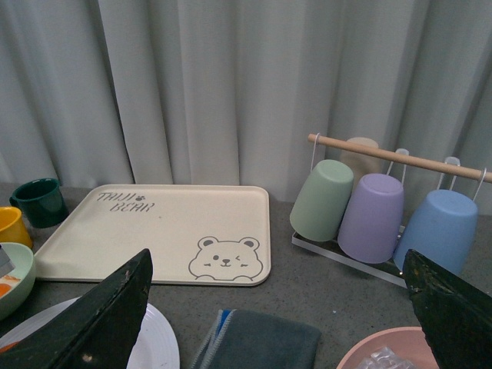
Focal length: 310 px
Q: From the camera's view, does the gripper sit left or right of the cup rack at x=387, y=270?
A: Left.
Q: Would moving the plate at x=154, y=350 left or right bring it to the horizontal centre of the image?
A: Right.
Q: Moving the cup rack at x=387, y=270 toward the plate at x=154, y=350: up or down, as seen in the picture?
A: Down.
